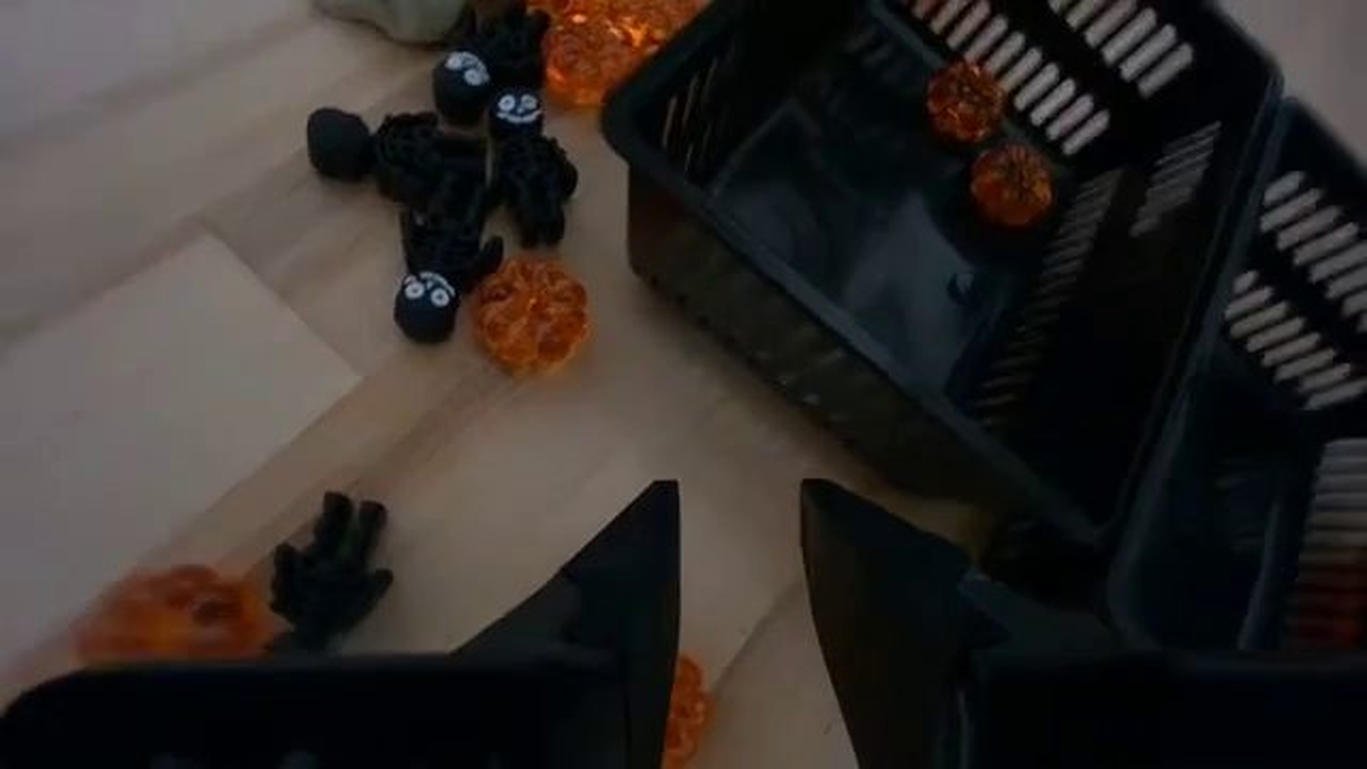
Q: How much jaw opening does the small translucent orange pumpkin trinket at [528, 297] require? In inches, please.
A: 0.9 in
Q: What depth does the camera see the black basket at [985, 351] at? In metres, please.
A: 0.184 m
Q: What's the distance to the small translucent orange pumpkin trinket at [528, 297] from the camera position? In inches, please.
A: 5.6 in
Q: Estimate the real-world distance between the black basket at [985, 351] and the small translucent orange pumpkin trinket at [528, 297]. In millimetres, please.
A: 120 mm
